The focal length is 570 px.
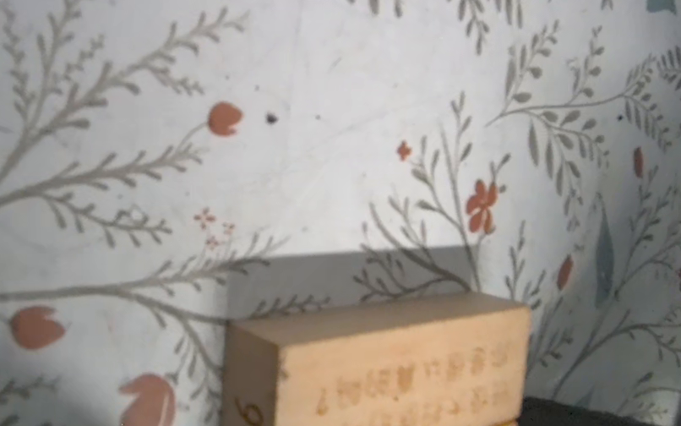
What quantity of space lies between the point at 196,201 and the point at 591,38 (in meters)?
0.14

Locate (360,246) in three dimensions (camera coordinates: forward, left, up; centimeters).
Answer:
(12.5, -0.3, -0.7)

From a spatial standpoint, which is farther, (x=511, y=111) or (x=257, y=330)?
(x=511, y=111)

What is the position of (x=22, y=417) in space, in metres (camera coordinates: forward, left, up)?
(0.073, 0.046, -0.028)

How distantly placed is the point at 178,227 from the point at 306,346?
28 millimetres

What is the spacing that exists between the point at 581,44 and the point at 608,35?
1.5 centimetres

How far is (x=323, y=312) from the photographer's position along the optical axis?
0.382 feet

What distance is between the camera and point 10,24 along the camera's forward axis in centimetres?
6.8

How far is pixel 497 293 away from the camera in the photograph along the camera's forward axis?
0.544 ft

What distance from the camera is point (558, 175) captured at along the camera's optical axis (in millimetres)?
182

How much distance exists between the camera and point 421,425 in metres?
0.12

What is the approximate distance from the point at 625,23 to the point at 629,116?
26mm

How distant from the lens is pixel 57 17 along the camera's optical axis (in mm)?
73

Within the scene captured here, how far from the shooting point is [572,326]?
19.8 centimetres

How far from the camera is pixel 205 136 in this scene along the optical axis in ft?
0.31

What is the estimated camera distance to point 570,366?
200 millimetres

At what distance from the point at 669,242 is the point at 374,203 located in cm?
15.6

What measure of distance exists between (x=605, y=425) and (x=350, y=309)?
0.268 feet

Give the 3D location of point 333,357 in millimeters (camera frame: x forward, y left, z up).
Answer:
(100, 2, -23)
